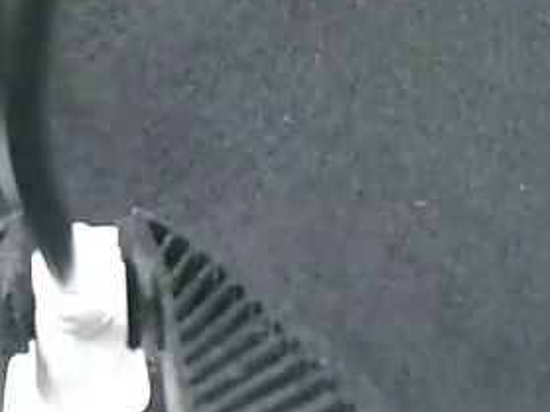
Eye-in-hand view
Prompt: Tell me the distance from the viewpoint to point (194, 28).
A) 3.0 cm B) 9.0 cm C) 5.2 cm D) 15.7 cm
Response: D

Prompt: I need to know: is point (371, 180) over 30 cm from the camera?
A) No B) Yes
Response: A

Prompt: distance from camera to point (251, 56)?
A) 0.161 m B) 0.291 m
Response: A

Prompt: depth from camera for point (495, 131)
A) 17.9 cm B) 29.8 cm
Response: A

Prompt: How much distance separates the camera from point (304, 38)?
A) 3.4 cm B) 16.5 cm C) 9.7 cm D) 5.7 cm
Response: B

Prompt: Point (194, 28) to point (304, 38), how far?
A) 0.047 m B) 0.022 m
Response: B

